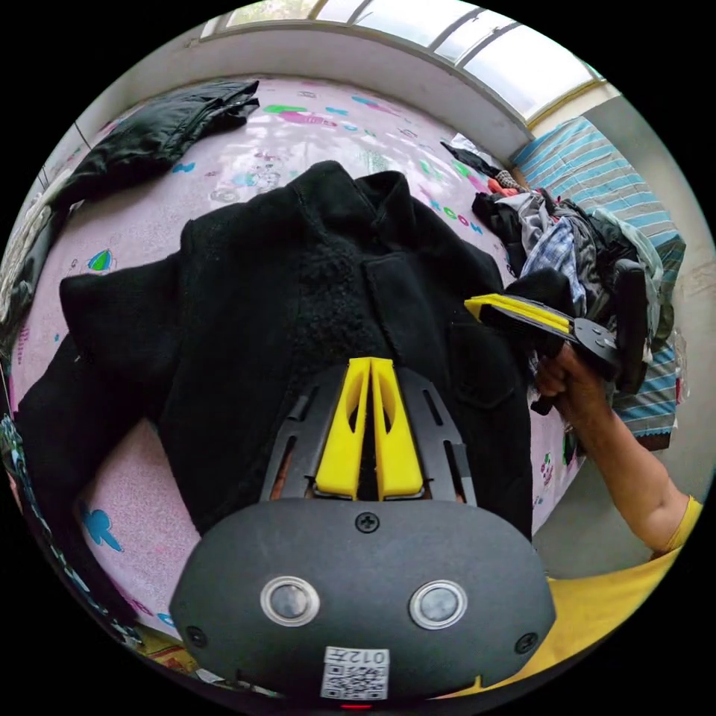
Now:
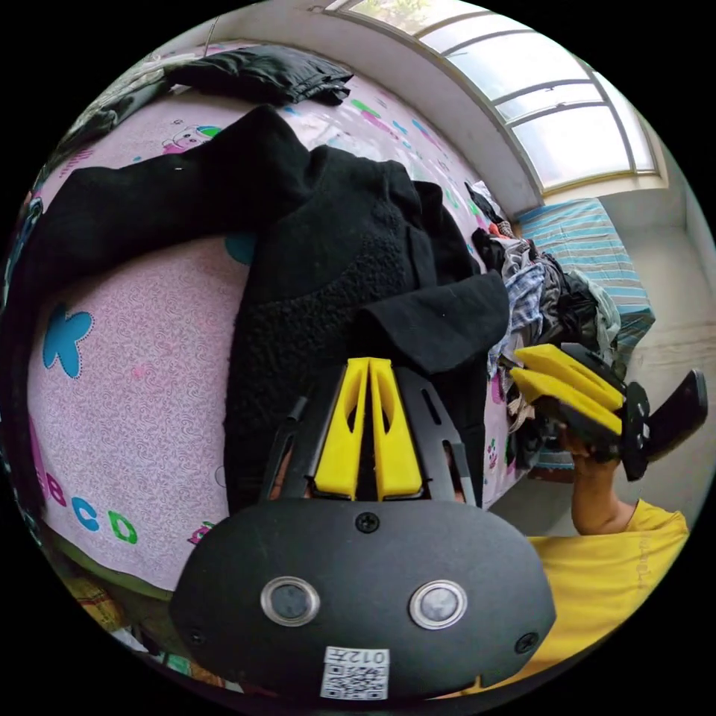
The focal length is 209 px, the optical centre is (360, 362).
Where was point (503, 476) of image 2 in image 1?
[562, 479]
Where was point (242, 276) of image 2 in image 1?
hidden
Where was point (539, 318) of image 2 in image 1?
[581, 292]
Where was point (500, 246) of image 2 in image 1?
[511, 209]
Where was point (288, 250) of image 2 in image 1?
[190, 450]
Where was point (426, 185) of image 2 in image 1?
[384, 176]
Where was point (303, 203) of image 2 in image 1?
[171, 377]
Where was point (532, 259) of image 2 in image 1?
[552, 214]
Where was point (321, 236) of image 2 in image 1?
[222, 392]
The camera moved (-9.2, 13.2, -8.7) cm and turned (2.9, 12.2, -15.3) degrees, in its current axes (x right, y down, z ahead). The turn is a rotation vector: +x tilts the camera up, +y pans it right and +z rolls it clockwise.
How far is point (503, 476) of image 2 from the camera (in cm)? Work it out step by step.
Same point in image 1: (562, 479)
Lens distortion: too large to triangulate
Depth ≈ 60.5 cm
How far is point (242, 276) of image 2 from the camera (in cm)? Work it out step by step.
Same point in image 1: hidden, so can't triangulate
Depth ≈ 18.6 cm
